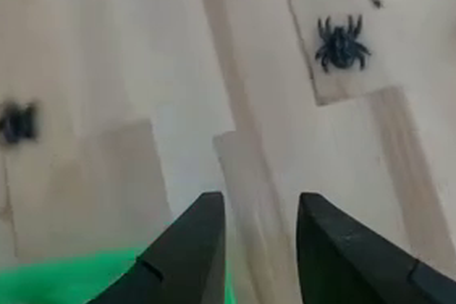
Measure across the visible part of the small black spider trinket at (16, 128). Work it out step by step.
Real size ≈ 2.3 cm
Edges: (16, 104), (16, 144)
Apparent size = 144 - 104 = 40 px
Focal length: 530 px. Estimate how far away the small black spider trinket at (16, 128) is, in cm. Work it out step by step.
Depth = focal length × real size / apparent size = 530 × 2.3 / 40 = 30.5 cm
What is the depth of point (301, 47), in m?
0.27
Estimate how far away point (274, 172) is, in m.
0.27
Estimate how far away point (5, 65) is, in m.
0.30
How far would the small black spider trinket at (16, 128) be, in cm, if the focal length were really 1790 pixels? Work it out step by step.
Depth = focal length × real size / apparent size = 1790 × 2.3 / 40 = 102.9 cm
